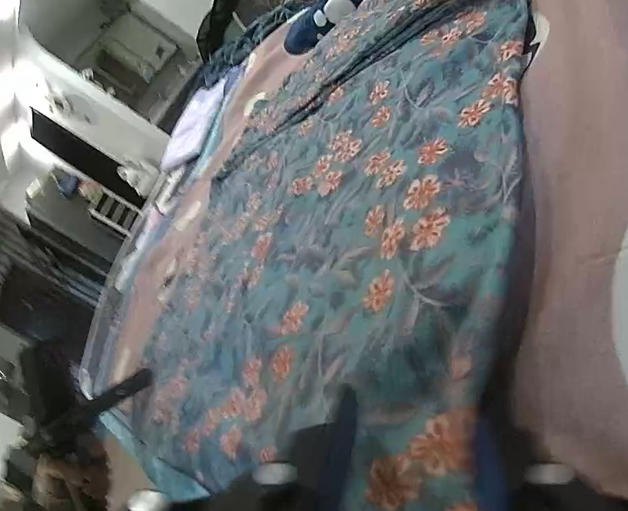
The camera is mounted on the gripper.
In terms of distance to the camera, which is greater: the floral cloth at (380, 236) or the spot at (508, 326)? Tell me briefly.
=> The floral cloth at (380, 236) is further away.
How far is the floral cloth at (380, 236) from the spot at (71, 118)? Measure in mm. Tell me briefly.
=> ~3860 mm
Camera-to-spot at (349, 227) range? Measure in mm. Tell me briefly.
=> That's 218 mm.
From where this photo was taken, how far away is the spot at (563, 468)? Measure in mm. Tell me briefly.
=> Around 67 mm.
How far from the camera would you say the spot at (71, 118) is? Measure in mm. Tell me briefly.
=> Somewhere near 3120 mm.
